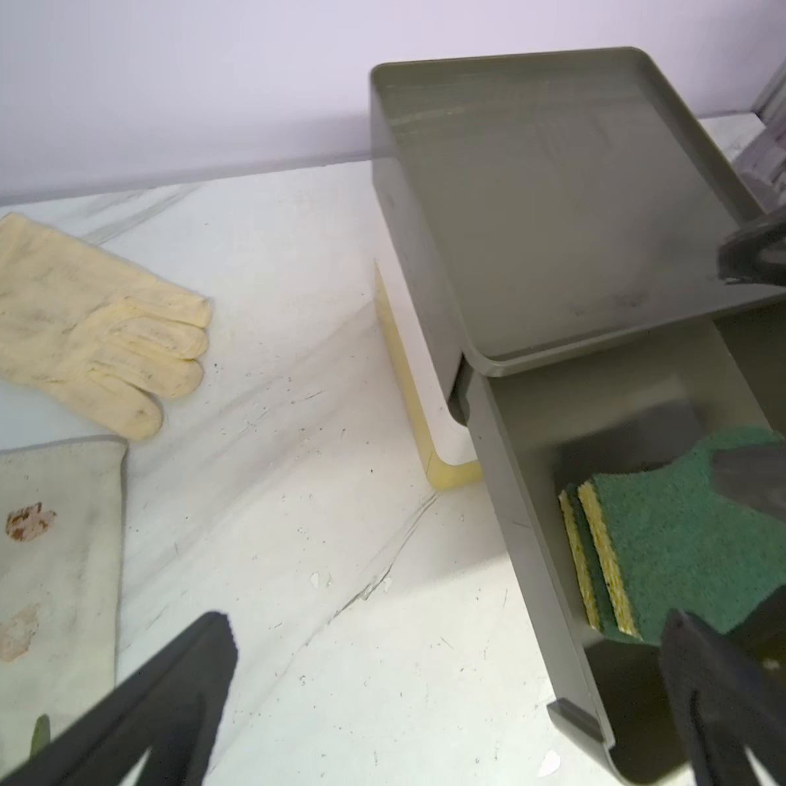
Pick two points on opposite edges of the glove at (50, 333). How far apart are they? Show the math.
Real size: about 13.7 cm
Opposite edges: (26, 385), (92, 247)
Size in pixels = sqrt((92 - 26)^2 + (385 - 247)^2) = 153 px
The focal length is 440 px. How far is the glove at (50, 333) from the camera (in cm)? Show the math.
Depth = focal length * real size / size in pixels = 440 * 13.7 / 153 = 39.4 cm
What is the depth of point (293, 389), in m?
0.40
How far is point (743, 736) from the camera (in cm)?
7.3
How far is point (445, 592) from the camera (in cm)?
34.9
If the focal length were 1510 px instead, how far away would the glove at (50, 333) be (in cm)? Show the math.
Depth = focal length * real size / size in pixels = 1510 * 13.7 / 153 = 135.2 cm
